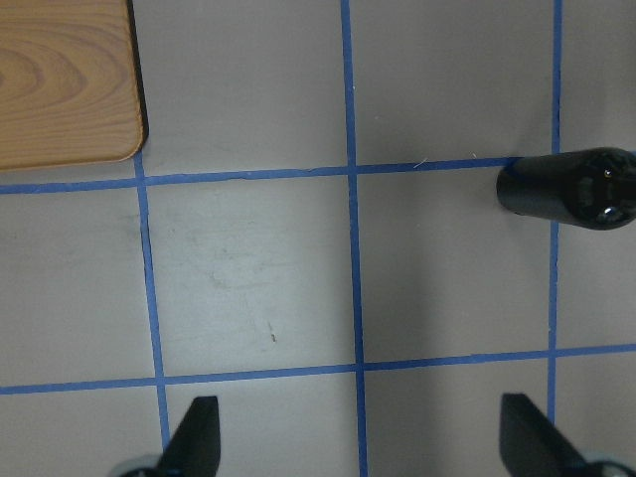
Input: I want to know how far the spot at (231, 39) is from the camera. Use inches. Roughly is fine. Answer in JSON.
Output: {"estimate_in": 20}
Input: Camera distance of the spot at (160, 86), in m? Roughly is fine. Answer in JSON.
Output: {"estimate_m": 0.51}
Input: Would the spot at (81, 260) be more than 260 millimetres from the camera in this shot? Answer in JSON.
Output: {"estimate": true}
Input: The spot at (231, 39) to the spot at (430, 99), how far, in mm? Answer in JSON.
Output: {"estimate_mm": 234}
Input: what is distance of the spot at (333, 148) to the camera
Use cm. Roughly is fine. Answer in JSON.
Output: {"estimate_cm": 53}
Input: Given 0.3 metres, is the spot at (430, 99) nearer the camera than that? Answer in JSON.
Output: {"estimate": false}
